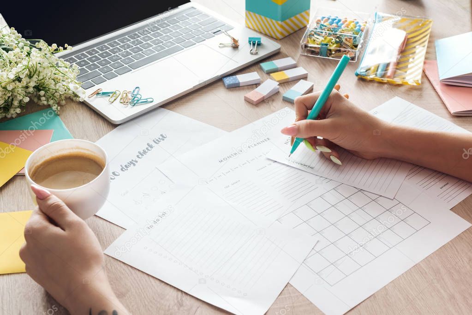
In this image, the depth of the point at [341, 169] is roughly 32.3 inches.
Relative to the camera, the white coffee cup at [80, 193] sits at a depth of 27.2 inches.
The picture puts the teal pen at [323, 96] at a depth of 32.4 inches.
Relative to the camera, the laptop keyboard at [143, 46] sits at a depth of 40.3 inches.
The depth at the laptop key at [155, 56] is 39.4 inches.
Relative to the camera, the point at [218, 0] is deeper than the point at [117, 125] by 11.7 inches.
